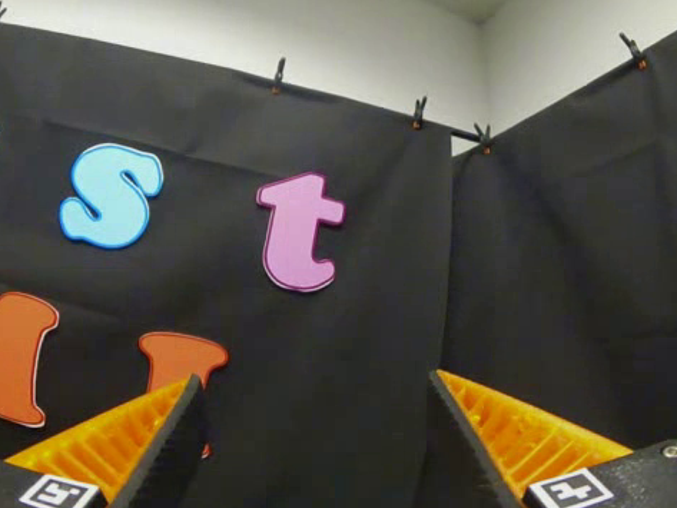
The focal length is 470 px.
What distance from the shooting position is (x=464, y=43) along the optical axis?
79.85 inches

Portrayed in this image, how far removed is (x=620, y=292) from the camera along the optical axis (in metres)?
0.65

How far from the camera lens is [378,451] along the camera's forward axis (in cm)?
80.6

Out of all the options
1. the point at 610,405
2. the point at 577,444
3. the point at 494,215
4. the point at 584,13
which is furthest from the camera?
the point at 584,13

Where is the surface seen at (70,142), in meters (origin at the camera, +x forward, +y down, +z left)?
(0.765, -0.230, 0.530)

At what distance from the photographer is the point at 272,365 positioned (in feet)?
2.64

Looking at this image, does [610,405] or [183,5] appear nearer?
[610,405]

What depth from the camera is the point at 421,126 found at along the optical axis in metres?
1.03

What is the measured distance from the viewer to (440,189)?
99.5 cm

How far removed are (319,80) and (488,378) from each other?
1.41 meters

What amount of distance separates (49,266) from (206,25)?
1.36 metres

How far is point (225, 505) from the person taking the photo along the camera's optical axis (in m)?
0.71

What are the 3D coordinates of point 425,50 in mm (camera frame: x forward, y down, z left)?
(1921, -1064, -427)

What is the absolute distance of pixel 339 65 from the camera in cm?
173.8

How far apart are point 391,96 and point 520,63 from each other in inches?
23.77

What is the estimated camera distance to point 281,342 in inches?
32.22

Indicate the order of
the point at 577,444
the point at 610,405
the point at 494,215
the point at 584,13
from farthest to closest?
the point at 584,13, the point at 494,215, the point at 610,405, the point at 577,444

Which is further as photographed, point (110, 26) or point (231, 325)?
point (110, 26)

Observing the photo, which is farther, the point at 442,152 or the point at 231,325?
the point at 442,152

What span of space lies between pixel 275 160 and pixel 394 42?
1.37 metres

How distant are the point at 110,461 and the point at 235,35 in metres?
1.85

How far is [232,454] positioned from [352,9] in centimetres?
202.8

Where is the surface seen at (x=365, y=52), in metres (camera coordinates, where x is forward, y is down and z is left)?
(1.800, -0.983, -0.128)
